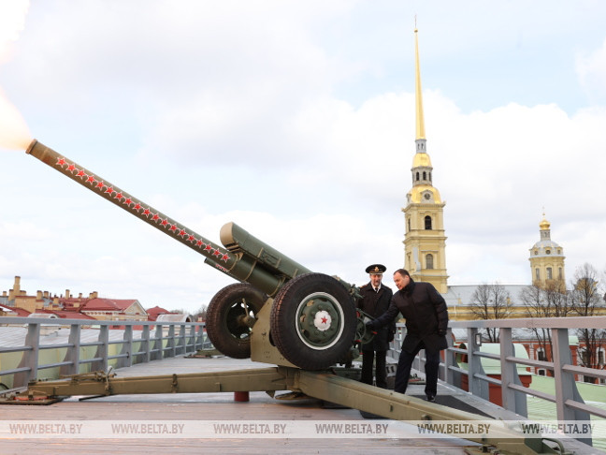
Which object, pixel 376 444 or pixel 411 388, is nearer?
pixel 376 444

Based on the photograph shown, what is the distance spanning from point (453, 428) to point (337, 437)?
1.02 metres

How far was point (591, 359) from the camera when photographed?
46673mm

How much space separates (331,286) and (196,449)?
2288mm

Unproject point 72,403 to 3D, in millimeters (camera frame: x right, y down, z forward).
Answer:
(-2742, 2088, 6548)

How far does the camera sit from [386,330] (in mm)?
6800

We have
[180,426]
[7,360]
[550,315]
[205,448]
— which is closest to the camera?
[205,448]

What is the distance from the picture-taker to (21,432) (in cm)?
471

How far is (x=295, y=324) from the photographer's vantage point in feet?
18.6

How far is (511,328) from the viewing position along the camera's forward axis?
19.1 ft

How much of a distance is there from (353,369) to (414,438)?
225cm

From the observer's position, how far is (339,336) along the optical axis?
19.5 ft

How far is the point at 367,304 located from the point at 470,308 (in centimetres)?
7411

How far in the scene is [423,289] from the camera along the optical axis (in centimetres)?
619

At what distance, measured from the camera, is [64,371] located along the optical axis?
29.7ft

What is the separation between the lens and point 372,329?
646 cm

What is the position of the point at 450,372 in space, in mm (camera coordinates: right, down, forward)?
(2300, 2262, 8624)

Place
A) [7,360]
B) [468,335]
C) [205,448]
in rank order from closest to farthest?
[205,448], [468,335], [7,360]

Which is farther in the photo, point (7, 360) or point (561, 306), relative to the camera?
point (561, 306)

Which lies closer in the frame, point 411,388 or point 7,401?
point 7,401

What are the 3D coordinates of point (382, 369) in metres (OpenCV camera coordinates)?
(1.00, 1.80, 7.00)

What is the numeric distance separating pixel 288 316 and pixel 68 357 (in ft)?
18.2

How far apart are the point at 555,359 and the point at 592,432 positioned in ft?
2.61
